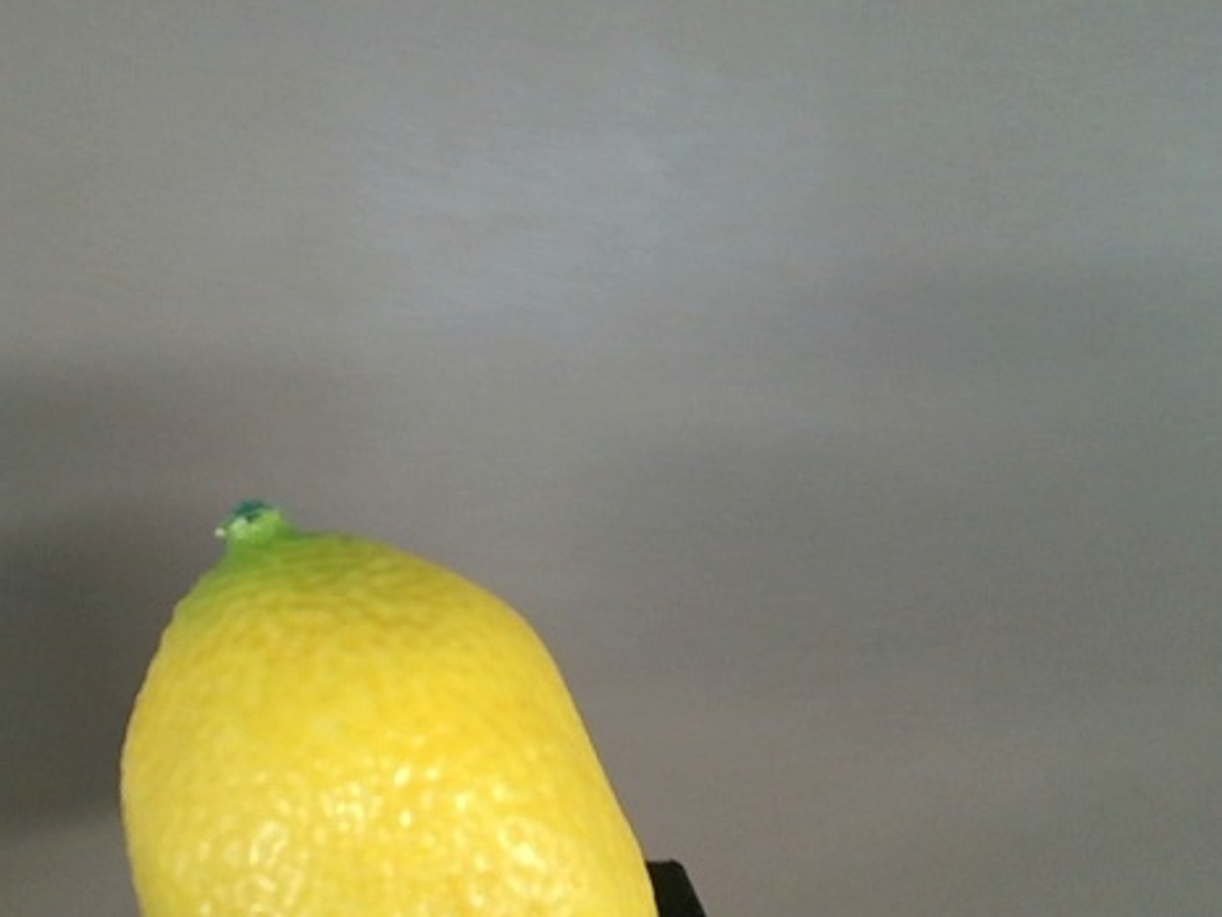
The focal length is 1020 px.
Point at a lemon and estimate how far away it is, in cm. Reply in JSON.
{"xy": [392, 884], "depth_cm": 10.6}
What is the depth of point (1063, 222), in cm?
30.4
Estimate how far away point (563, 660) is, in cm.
29.9
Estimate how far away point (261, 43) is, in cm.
24.8
